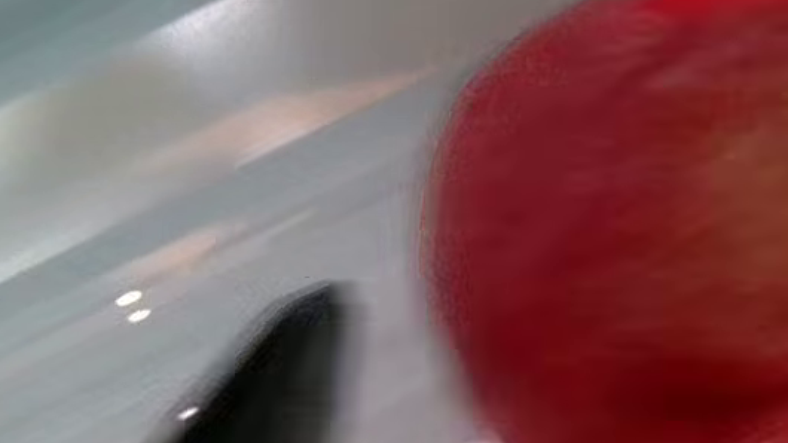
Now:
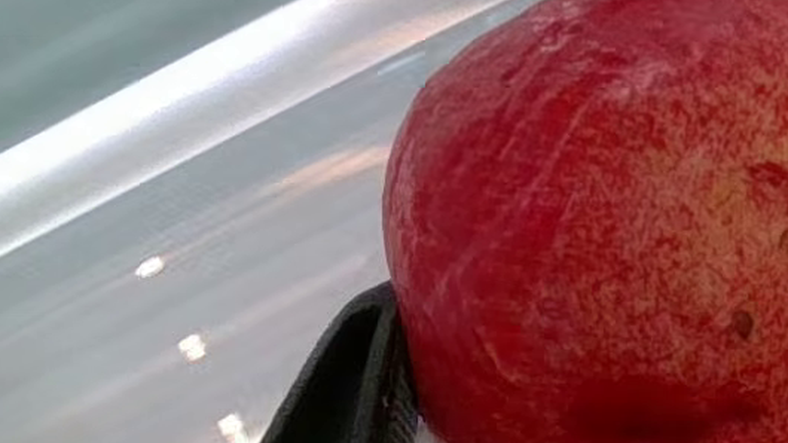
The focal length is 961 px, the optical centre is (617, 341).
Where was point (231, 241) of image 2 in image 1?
[45, 365]
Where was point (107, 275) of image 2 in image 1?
out of view
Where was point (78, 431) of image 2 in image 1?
out of view
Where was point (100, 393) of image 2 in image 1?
out of view
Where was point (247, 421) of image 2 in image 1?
out of view
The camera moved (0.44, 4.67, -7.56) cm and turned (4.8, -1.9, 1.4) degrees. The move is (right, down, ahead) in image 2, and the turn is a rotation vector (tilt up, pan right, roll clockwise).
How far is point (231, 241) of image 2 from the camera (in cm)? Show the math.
In image 1: (45, 365)
Lens distortion: small
Without the rotation = (45, 365) rotated by (-4.8, 1.9, -1.4) degrees = (86, 458)
Disparity in y = 458 - 241 = 217 px
Pixels from centre = 458 - 341 = 117 px
Depth = (focal length * move down - pixels from centre * move ahead) / disparity = (961 * 4.67 - 117 * (-7.56)) / 217 = (4487.87 - (-884.52)) / 217 = 5372.39 / 217 = 24.8 cm
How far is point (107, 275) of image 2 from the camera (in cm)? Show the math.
In image 1: out of view, so can't triangulate
Estimated depth: about 24.3 cm
